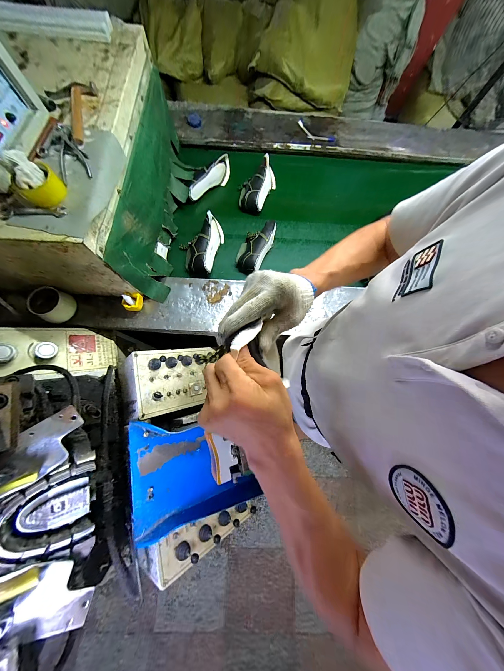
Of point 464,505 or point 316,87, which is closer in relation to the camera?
point 464,505

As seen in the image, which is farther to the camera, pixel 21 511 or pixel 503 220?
pixel 21 511

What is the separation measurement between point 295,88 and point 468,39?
966mm

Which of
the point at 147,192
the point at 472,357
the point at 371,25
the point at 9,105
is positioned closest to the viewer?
the point at 472,357

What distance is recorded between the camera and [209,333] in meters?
0.859

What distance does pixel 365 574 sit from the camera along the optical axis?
0.728ft

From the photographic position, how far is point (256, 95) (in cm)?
151.1

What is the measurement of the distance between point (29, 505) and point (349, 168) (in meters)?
1.688

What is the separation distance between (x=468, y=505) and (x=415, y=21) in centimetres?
252.8

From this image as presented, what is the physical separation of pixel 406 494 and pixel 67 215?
33.12 inches

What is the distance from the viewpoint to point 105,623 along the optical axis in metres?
1.108

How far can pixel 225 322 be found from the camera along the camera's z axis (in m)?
0.259

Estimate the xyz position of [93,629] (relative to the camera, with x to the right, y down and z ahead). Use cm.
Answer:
(-80.4, 149.4, 108.2)

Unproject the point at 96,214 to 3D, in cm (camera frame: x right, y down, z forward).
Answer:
(-42.6, -33.2, 58.4)

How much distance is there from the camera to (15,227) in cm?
53.7

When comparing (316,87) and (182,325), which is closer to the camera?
(182,325)

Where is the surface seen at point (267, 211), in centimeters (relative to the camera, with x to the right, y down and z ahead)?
(7.8, -62.8, 107.6)

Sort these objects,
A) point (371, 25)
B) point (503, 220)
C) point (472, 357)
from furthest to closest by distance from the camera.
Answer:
point (371, 25) > point (503, 220) > point (472, 357)

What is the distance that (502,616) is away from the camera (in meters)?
0.139

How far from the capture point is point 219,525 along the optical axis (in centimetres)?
70.4

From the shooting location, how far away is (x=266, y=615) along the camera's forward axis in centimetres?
120.1

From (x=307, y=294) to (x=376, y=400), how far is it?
157 millimetres

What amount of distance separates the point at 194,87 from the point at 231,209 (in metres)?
1.378
